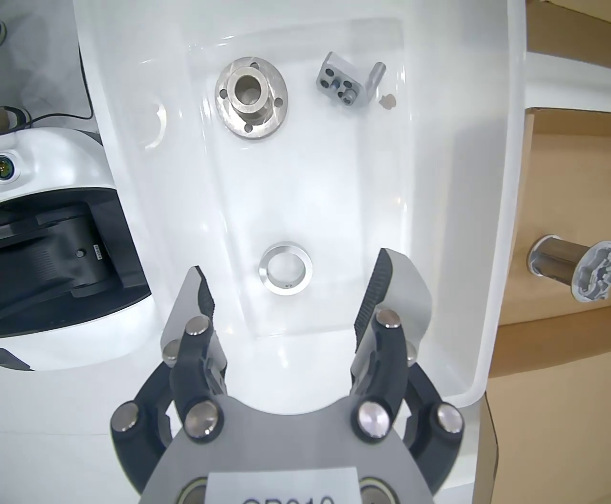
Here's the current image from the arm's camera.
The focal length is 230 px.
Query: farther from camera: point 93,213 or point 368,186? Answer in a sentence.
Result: That's point 93,213.
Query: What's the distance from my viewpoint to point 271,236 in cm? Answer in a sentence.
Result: It's about 21.4 centimeters away.
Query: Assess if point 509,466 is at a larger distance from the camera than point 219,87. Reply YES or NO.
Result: YES
